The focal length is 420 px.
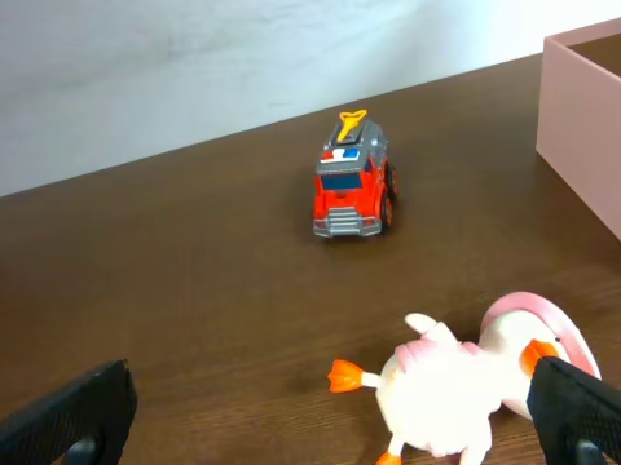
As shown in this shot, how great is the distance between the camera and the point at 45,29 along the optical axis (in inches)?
20.75

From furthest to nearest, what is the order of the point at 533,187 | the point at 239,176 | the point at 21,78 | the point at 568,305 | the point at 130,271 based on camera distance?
the point at 21,78
the point at 239,176
the point at 130,271
the point at 533,187
the point at 568,305

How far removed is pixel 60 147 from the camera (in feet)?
2.030

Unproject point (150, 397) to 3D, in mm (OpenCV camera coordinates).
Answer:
(-107, 111, 287)

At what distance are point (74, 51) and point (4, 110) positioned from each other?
0.139m

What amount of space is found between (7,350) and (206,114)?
365 millimetres

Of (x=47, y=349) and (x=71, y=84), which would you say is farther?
(x=71, y=84)

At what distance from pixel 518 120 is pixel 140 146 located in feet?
1.641

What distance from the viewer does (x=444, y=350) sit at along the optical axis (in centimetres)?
19.7

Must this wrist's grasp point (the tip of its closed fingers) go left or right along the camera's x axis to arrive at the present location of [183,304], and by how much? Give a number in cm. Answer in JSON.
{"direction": "left", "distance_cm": 10.9}

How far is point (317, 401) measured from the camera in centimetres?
24.9

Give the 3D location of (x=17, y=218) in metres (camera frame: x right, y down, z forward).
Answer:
(-0.390, -0.018, 0.580)

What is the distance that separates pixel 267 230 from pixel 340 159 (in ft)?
0.382

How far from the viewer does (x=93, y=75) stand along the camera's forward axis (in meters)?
0.560

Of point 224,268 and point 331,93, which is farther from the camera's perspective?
point 331,93

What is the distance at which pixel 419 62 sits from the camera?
552mm

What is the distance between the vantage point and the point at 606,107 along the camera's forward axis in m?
0.257

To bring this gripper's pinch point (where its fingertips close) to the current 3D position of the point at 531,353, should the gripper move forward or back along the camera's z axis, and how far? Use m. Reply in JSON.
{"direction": "forward", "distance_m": 0.087}

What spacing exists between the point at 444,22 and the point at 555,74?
257 mm

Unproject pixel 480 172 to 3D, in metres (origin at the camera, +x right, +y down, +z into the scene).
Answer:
(0.157, -0.055, 0.377)

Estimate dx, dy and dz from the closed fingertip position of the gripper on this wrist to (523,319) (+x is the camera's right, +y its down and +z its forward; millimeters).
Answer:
(100, 9, 104)

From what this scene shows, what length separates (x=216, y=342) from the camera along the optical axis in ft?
1.010

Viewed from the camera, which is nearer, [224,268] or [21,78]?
[224,268]

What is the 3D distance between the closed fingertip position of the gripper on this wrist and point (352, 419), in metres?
0.158

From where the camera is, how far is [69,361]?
13.32 inches

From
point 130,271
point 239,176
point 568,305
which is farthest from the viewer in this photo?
point 239,176

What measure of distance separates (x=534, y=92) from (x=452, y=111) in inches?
3.72
